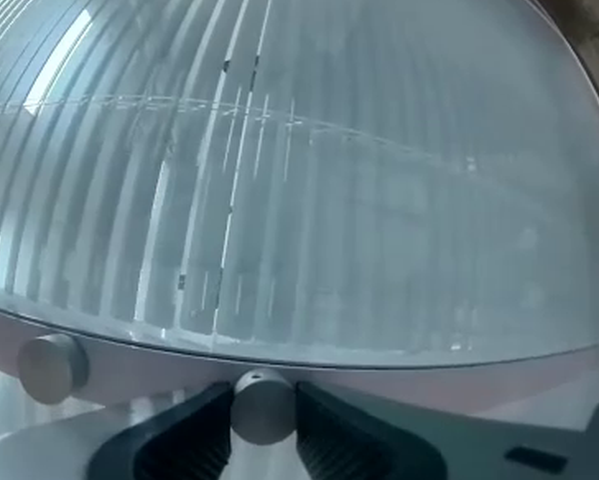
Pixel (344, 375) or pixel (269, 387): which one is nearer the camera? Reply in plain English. Pretty sure it's pixel (269, 387).
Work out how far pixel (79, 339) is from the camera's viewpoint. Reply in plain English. The camera is 8.4 cm from pixel (79, 339).
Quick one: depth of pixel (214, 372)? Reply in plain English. Somewhere near 10.4 cm.
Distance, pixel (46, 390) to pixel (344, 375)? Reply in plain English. I get 14.7 cm.
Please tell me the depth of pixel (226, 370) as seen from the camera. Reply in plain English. Around 10.4 cm.
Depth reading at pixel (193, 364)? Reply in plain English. I'd estimate 10.2 cm.
